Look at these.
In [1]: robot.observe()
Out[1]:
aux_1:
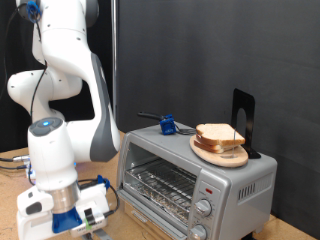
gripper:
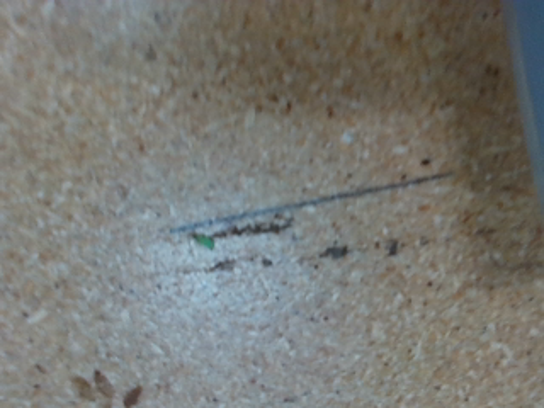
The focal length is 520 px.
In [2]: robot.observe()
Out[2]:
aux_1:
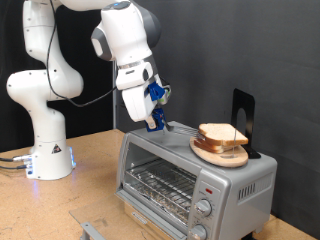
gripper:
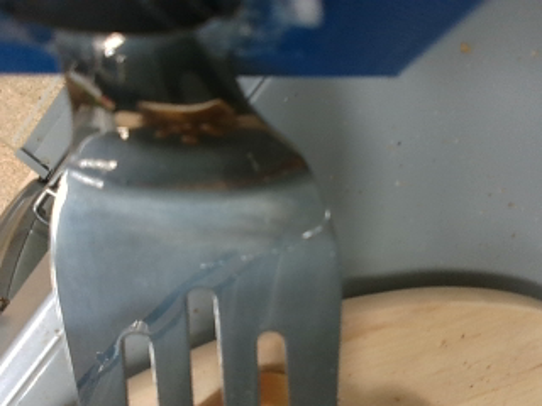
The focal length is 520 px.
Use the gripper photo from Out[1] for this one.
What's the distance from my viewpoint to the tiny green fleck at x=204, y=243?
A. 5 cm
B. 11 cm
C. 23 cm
B
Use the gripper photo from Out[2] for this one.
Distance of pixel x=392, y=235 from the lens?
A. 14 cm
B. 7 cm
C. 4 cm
A
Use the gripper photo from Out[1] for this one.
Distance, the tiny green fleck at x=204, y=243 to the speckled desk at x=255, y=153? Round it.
2 cm.
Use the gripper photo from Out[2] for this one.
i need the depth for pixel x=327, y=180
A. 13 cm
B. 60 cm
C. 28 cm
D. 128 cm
A
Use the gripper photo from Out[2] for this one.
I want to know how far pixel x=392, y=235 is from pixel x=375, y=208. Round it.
1 cm.
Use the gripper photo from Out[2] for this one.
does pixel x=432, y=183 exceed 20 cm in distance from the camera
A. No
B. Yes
A
